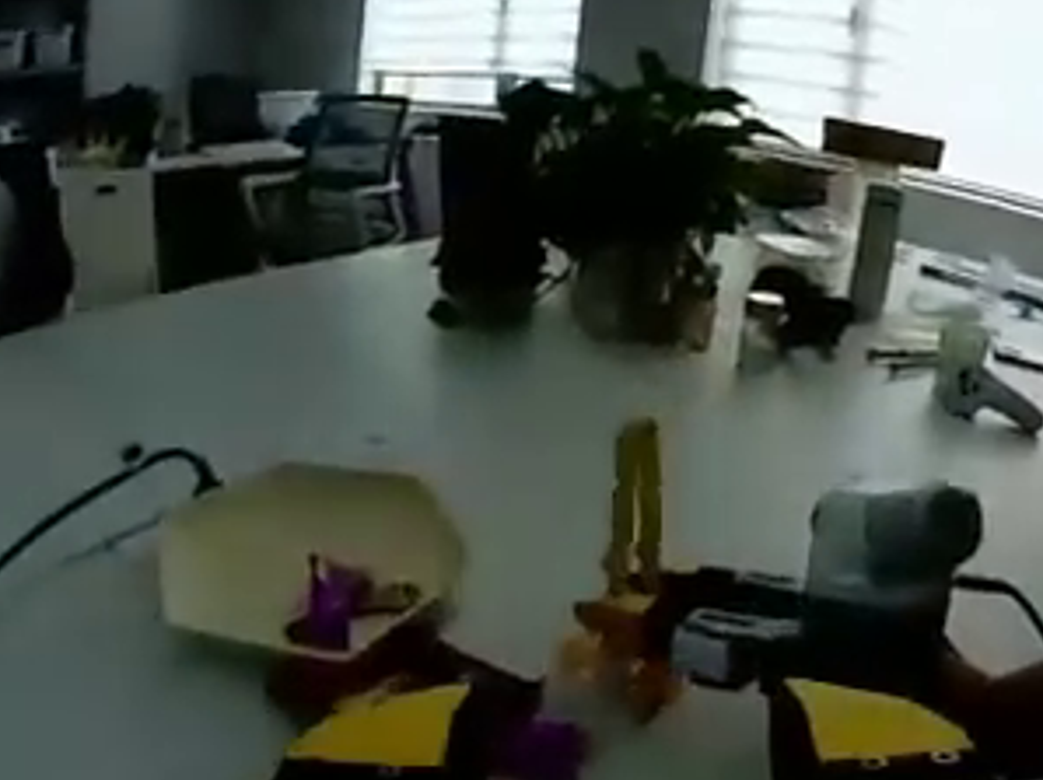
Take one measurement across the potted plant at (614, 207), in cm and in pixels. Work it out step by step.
Actual span ≈ 28.1 cm
Edges: (540, 228), (742, 172)
Span in the image = sqrt((742 - 540)^2 + (228 - 172)^2) = 210 px
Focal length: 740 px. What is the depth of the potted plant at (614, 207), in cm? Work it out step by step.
Depth = focal length * actual span / span in the image = 740 * 28.1 / 210 = 99.0 cm
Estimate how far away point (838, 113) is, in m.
2.347
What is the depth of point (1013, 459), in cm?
71.6
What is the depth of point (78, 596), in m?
0.366
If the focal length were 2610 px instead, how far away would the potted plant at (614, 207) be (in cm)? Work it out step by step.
Depth = focal length * actual span / span in the image = 2610 * 28.1 / 210 = 349.2 cm
